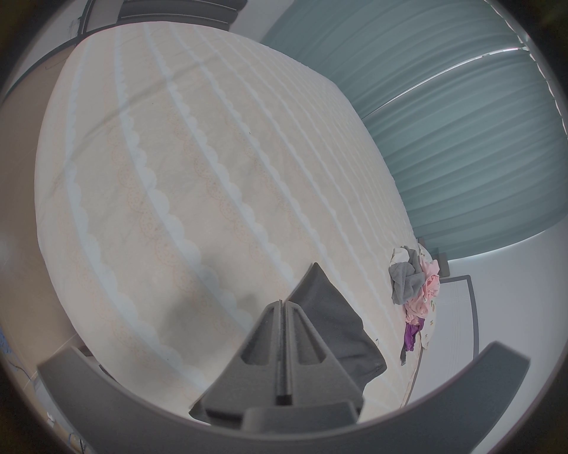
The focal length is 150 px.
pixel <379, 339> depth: 30.7 centimeters
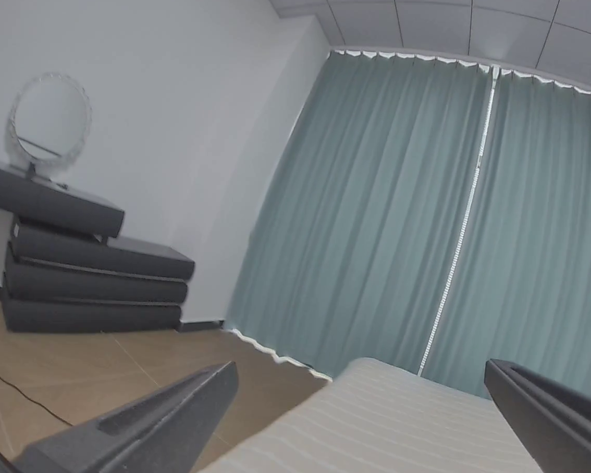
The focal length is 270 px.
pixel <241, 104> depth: 217.9 centimeters
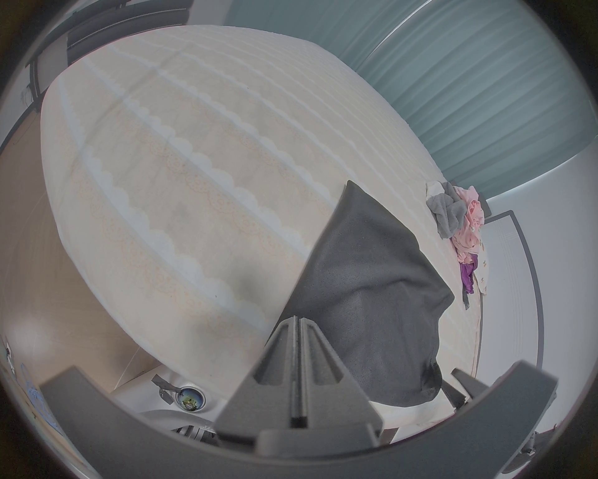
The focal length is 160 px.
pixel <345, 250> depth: 15.2 centimeters
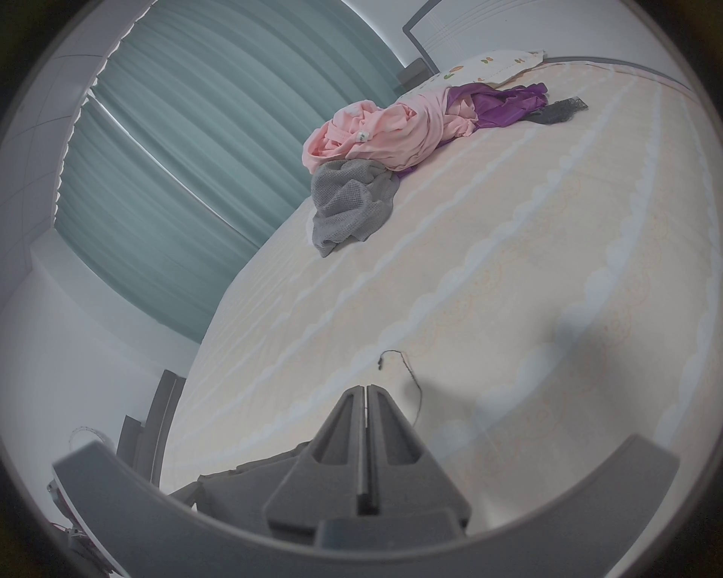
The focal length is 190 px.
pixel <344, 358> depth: 15.6 centimeters
